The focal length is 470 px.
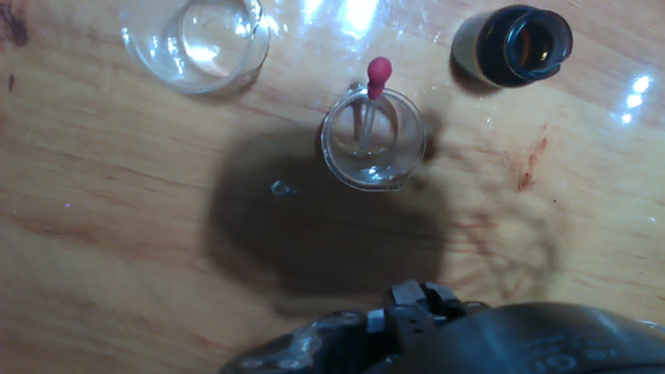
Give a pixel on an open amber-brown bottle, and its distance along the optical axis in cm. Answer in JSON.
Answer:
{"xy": [515, 44], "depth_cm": 29.5}

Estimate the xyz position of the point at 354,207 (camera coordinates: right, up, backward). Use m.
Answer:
(0.014, -0.015, -0.423)

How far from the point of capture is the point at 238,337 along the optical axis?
1.482 ft

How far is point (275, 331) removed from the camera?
452 millimetres

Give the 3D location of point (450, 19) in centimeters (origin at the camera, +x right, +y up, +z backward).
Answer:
(9.0, 13.9, -38.4)

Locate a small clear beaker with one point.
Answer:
(374,139)

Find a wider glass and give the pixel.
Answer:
(132,42)

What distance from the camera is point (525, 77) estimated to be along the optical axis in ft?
0.992

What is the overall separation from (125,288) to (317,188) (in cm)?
20.0

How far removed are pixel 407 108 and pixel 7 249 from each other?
0.375m

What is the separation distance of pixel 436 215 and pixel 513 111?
11.2 cm

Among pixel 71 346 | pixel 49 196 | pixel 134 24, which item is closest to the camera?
pixel 134 24

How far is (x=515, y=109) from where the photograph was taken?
1.332 feet

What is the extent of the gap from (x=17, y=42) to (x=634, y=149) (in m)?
0.528

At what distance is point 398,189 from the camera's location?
1.380 feet

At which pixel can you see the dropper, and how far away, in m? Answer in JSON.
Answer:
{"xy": [371, 92], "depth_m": 0.299}

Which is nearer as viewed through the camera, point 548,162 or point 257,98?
point 257,98

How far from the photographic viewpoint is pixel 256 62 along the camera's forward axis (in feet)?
1.267

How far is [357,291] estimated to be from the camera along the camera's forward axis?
444mm

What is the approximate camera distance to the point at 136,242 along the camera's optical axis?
42.3 centimetres
